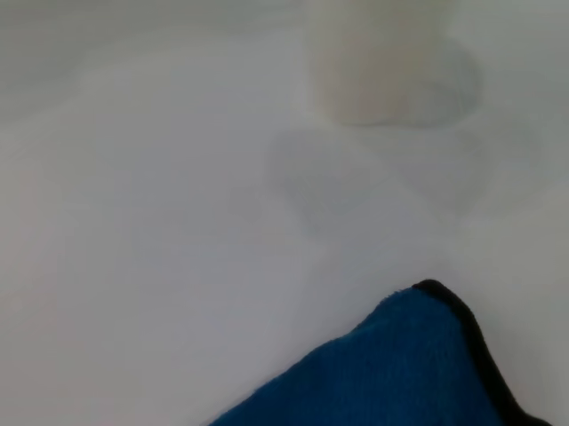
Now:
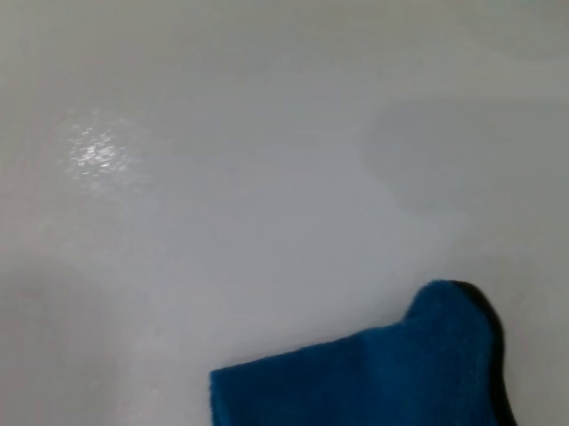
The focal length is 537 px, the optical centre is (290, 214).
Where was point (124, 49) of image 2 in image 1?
out of view
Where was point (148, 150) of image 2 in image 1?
out of view
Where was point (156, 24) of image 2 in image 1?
[26, 248]
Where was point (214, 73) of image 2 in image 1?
[115, 305]
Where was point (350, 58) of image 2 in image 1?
[284, 251]
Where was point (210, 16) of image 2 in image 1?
[97, 223]
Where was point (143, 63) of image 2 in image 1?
[16, 310]
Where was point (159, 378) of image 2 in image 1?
out of view
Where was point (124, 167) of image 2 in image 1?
out of view
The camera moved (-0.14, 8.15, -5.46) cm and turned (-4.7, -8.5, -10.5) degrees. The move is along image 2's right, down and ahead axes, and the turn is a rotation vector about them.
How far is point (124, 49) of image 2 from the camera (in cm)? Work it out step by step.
Same point in image 1: out of view, so can't triangulate
Depth ≈ 28.8 cm
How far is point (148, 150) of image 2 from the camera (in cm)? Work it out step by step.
Same point in image 1: out of view, so can't triangulate
Depth ≈ 26.0 cm
